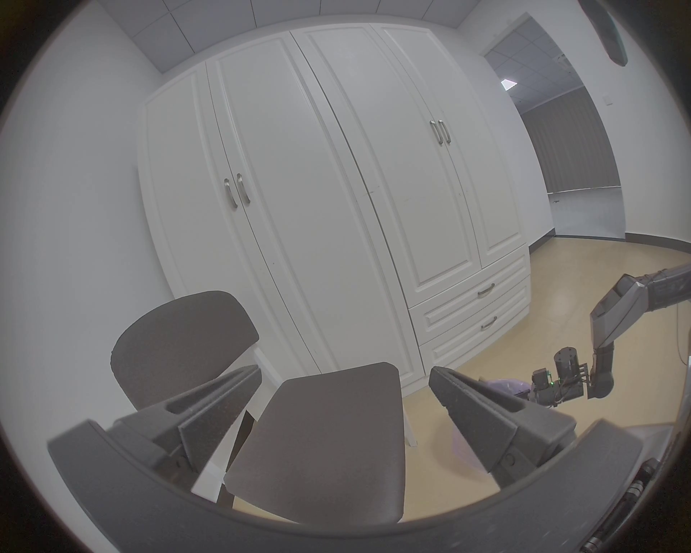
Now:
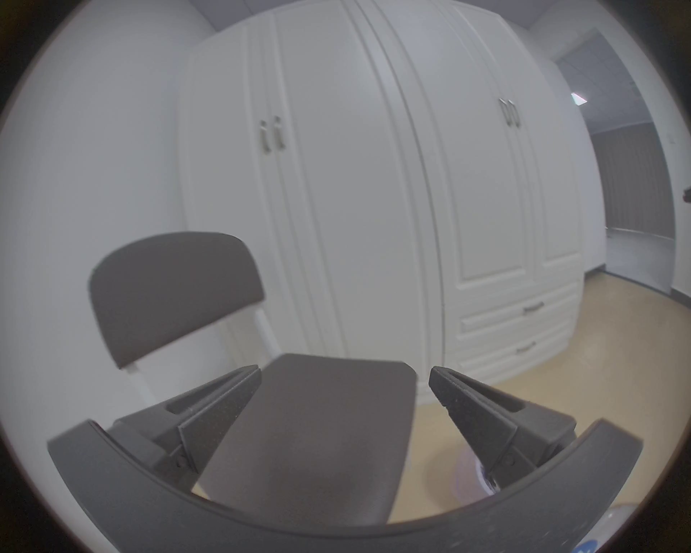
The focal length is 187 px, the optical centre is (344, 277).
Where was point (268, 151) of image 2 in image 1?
[235, 207]
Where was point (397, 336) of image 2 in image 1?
[376, 342]
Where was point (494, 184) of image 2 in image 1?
[431, 200]
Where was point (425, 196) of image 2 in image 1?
[375, 224]
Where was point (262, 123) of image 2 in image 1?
[226, 180]
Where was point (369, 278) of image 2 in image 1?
[342, 301]
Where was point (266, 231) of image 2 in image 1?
[247, 278]
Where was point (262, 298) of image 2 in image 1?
[258, 339]
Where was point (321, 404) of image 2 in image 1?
[332, 410]
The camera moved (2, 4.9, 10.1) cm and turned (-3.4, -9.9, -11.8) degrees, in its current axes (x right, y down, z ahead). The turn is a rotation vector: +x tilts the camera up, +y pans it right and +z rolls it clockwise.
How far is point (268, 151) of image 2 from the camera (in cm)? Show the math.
Same point in image 1: (235, 207)
Lens distortion: too large to triangulate
Estimated depth: about 46.1 cm
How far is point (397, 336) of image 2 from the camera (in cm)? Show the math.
Same point in image 1: (376, 342)
Lens distortion: small
Corrected for the turn = (376, 342) rotated by (3.4, 9.9, 11.8) degrees = (396, 341)
Parallax in y = 341 - 336 = 5 px, too small to triangulate
Estimated depth: about 57.5 cm
